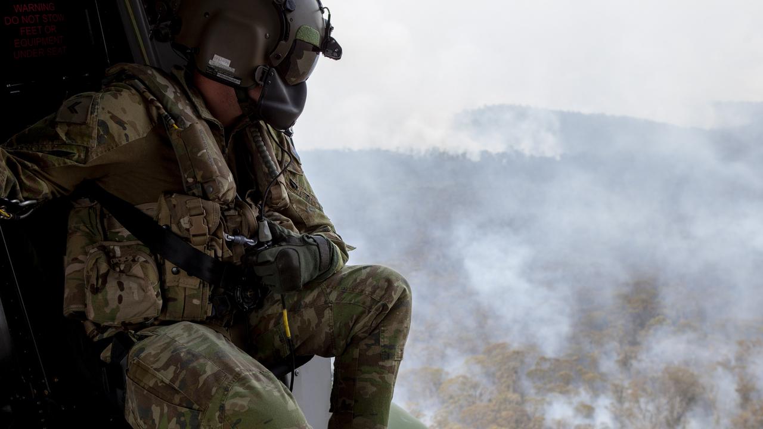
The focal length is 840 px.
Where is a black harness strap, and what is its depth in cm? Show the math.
Location: (165, 241)
Endpoints: (84, 187), (235, 283)
Apparent size = sqrt((235 - 84)^2 + (283 - 187)^2) = 179 px
True size: about 32.5 cm
Distance from the camera = focal length * true size / apparent size = 840 * 32.5 / 179 = 152.5 cm
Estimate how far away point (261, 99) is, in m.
1.690
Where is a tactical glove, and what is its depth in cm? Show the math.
Location: (291, 260)
Endpoints: (242, 264), (337, 255)
Apparent size = sqrt((337 - 242)^2 + (264 - 255)^2) = 95 px
True size: about 18.4 cm
Distance from the camera = focal length * true size / apparent size = 840 * 18.4 / 95 = 162.7 cm
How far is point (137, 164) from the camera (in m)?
1.550
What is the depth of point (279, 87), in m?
1.711
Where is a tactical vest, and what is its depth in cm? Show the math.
Location: (189, 215)
Endpoints: (102, 332), (210, 130)
Apparent size = sqrt((210 - 102)^2 + (332 - 130)^2) = 229 px
True size: about 41.9 cm
Distance from the camera = focal length * true size / apparent size = 840 * 41.9 / 229 = 153.7 cm
